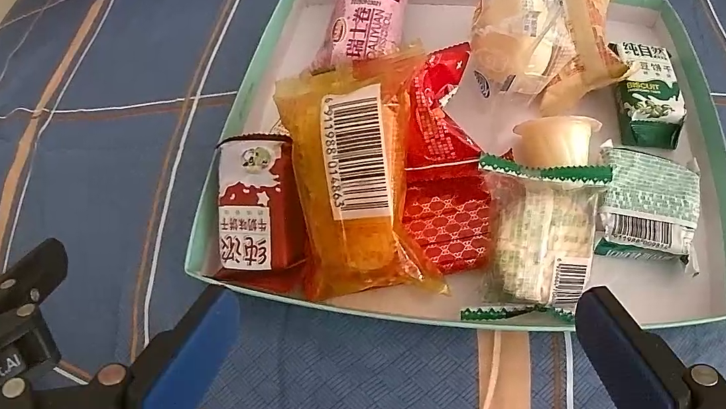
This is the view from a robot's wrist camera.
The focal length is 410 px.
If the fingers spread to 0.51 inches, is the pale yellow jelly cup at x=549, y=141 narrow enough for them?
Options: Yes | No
No

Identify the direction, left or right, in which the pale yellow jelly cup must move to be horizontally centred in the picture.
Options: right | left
left

